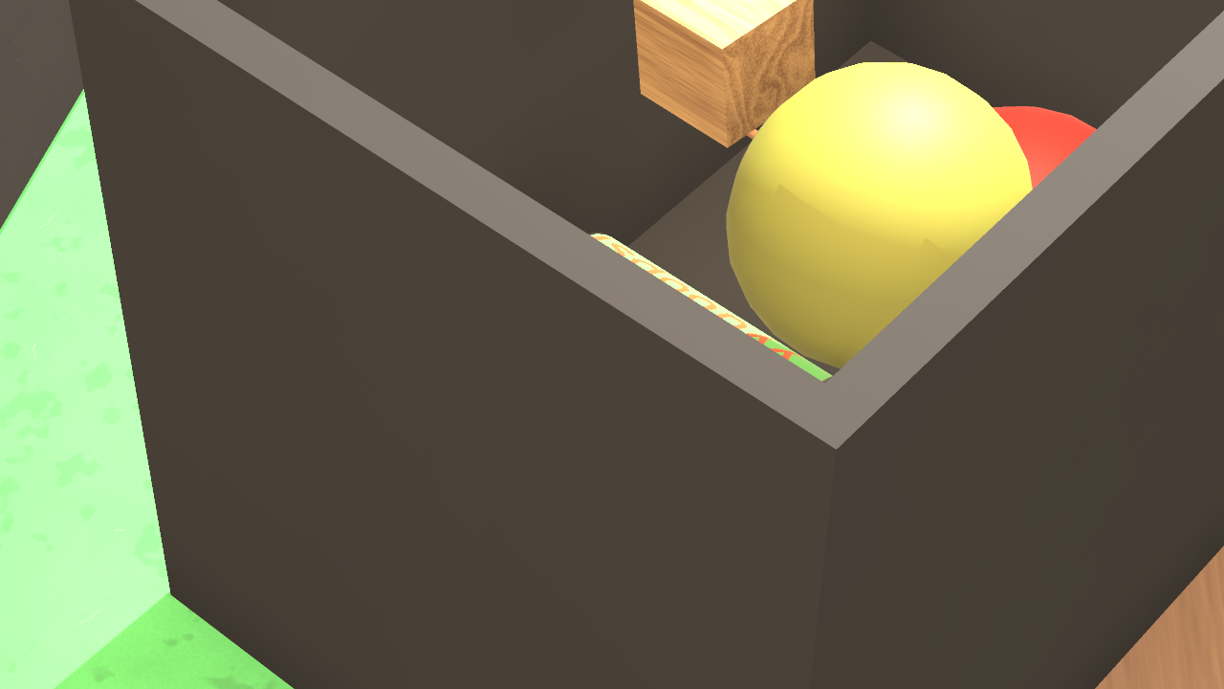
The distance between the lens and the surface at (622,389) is 0.540 meters.
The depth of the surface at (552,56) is 0.744 meters.
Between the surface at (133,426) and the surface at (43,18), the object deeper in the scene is the surface at (43,18).
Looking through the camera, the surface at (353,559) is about 0.664 meters away.
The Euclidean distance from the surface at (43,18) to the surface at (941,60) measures 0.603 meters.
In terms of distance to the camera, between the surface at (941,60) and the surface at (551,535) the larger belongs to the surface at (941,60).
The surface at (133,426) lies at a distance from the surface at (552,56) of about 0.159 meters.
